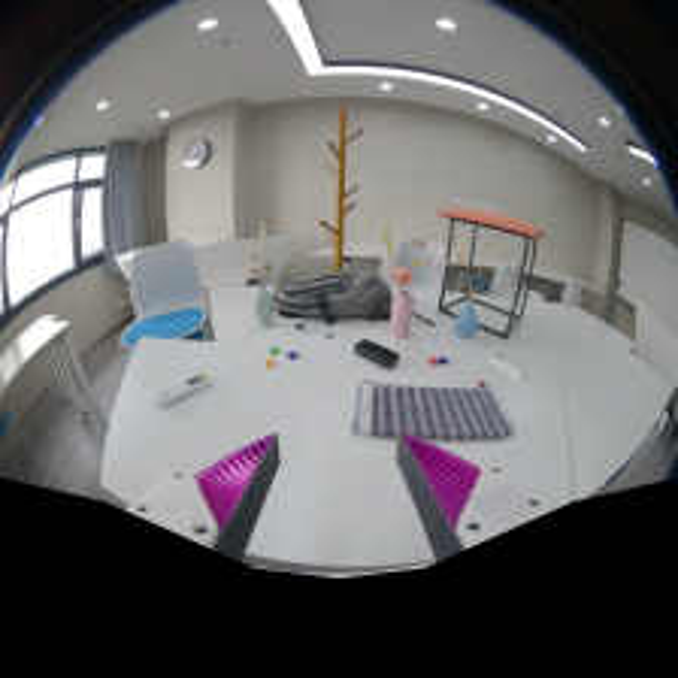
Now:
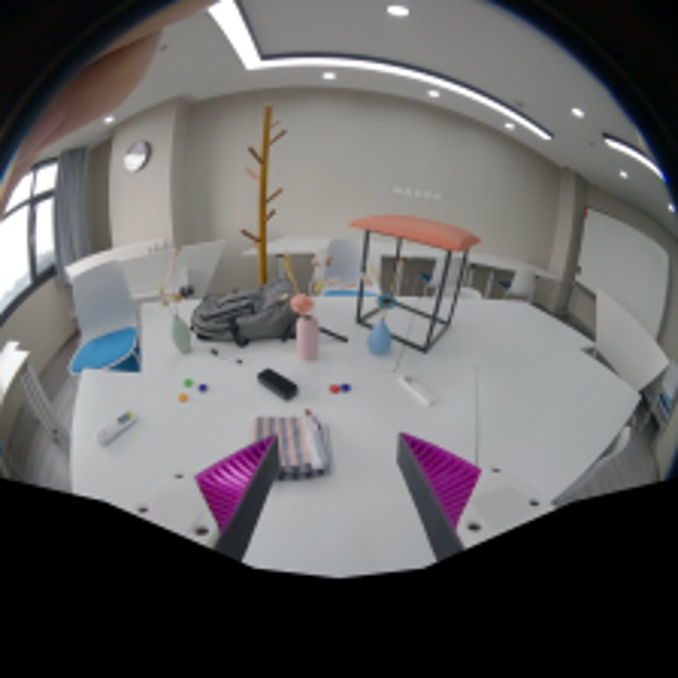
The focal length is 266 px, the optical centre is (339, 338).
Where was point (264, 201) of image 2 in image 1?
[343, 195]
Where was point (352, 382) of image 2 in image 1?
[449, 356]
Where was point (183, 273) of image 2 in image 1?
[251, 265]
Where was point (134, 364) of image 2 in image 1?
[203, 337]
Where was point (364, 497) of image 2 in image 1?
[482, 457]
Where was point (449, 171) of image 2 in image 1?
[501, 183]
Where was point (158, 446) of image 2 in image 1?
[240, 408]
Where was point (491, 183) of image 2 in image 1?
[540, 195]
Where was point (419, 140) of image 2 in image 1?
[472, 152]
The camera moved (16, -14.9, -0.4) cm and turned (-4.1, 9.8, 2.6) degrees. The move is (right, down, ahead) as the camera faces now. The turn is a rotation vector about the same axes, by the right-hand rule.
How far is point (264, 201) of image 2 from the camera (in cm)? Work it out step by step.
Match in image 1: (343, 195)
Lens distortion: too large to triangulate
Depth ≈ 124.3 cm
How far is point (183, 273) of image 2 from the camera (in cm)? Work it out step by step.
Match in image 1: (251, 265)
Lens distortion: too large to triangulate
Depth ≈ 159.2 cm
